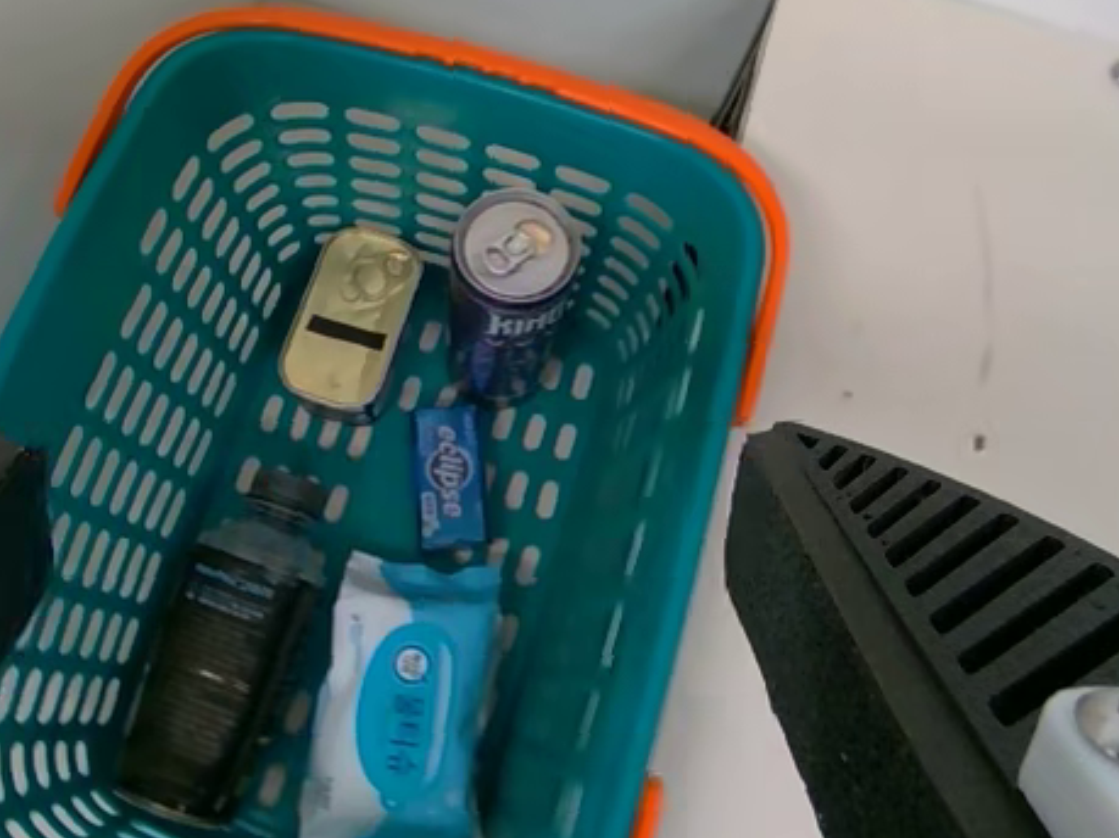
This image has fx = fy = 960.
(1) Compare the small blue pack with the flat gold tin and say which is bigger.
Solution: the flat gold tin
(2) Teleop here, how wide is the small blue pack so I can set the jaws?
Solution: about 1.4 inches
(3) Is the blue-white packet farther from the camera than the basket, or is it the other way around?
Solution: the blue-white packet
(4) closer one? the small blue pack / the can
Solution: the can
